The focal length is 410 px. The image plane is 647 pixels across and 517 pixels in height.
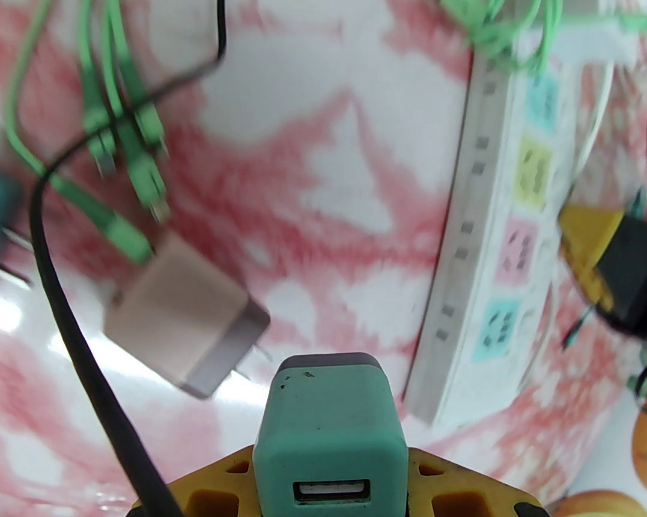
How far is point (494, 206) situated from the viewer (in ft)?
0.570

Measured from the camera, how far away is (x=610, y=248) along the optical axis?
0.572ft

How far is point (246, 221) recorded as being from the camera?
0.150m

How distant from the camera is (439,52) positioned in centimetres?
17.3

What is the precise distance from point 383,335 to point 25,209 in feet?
0.555

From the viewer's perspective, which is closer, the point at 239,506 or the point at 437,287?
the point at 239,506

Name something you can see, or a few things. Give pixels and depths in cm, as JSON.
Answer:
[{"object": "teal plug", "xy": [328, 418], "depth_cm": 6.3}, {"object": "power strip", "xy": [490, 257], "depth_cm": 17.9}, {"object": "bench", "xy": [298, 136], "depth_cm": 15.2}]

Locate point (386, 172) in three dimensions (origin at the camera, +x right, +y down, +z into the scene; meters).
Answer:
(0.028, -0.038, 0.175)

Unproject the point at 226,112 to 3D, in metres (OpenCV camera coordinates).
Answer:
(-0.035, -0.052, 0.136)

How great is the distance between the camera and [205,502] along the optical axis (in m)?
0.068

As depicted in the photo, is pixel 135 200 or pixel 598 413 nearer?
pixel 135 200

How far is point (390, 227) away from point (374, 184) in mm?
22

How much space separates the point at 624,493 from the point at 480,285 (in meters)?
0.745

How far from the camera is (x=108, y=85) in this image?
4.30 inches

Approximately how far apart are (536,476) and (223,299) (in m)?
0.496

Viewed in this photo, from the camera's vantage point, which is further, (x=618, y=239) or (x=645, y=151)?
(x=645, y=151)

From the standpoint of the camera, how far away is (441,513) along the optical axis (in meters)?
0.068

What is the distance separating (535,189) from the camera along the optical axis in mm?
187
